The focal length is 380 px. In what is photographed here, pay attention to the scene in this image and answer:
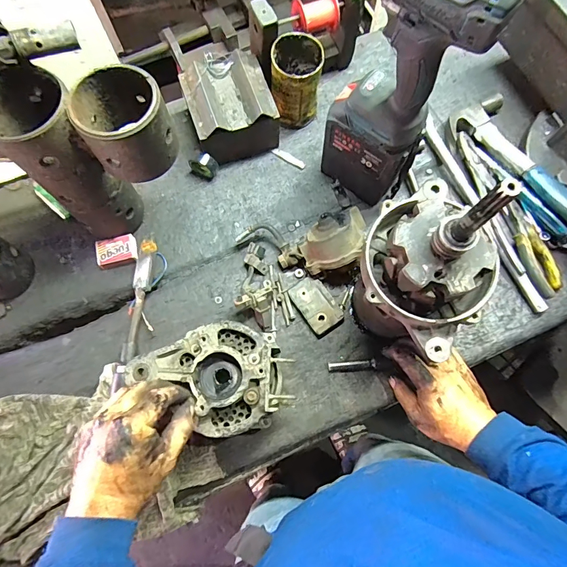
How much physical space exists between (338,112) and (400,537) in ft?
1.449

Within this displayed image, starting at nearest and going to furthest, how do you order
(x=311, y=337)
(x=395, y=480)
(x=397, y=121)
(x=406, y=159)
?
1. (x=395, y=480)
2. (x=397, y=121)
3. (x=406, y=159)
4. (x=311, y=337)

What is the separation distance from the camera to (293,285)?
54.4 centimetres

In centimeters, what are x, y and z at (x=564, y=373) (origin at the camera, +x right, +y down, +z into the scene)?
(63.1, 20.3, 85.4)

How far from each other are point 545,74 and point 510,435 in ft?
1.696

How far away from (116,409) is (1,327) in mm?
308

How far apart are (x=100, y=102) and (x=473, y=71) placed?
619 mm

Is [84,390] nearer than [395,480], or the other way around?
[395,480]

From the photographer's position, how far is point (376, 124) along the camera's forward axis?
0.441 meters

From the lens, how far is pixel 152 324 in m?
0.542

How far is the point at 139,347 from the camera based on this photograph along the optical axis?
1.728 feet

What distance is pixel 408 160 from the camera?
0.496m

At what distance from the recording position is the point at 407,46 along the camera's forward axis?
36.2cm

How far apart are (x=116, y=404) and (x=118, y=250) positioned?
26.2cm

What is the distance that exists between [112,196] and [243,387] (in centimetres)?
29.1

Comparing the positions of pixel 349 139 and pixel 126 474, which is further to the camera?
pixel 349 139

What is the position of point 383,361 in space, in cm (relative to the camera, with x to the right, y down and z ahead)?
(13.3, 10.4, 50.6)

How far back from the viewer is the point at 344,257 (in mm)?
499

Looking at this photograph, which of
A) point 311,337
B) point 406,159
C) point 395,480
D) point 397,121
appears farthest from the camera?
point 311,337

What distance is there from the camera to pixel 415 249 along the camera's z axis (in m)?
0.350

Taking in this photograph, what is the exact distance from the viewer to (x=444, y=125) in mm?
627

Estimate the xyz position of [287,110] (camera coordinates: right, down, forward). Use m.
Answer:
(0.007, -0.268, 0.587)
